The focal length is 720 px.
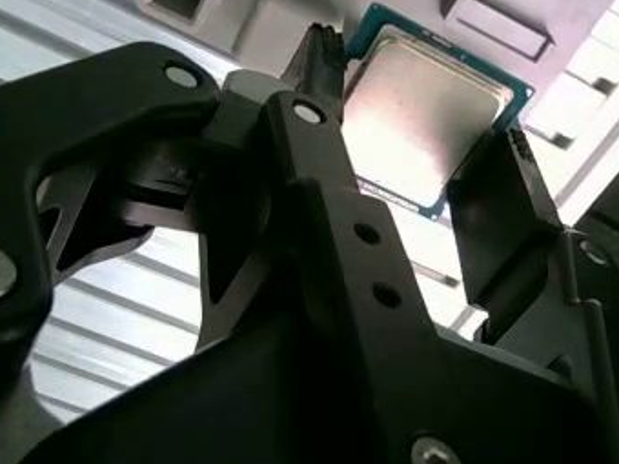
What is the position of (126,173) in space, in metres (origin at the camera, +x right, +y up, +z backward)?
(-0.026, 0.009, -0.106)

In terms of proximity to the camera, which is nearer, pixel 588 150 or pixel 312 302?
pixel 312 302

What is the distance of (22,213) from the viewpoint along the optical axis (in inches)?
2.95

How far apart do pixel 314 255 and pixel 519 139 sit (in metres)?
0.08

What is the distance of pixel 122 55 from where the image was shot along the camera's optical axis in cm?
10.5

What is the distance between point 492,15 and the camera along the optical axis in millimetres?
346

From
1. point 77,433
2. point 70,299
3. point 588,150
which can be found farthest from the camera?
point 70,299

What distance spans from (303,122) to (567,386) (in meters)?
0.05

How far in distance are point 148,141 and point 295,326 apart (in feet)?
0.12

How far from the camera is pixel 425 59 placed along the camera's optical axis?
13.4cm

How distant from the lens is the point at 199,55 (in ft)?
1.27

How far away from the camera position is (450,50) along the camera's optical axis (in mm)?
136

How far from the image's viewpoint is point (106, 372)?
0.54 meters

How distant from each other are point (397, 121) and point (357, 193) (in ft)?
0.17

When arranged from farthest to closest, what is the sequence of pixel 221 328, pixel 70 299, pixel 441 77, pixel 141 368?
1. pixel 141 368
2. pixel 70 299
3. pixel 441 77
4. pixel 221 328

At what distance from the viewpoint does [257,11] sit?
0.727 feet

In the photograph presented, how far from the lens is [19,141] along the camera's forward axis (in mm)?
83

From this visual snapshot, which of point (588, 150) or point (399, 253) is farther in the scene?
point (588, 150)

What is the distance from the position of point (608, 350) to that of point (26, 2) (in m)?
0.37

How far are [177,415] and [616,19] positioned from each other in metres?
0.36

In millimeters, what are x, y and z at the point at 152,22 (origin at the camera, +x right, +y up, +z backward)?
(-83, 111, -378)

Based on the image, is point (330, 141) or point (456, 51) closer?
point (330, 141)

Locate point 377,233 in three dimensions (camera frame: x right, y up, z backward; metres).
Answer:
(0.008, 0.000, -0.089)
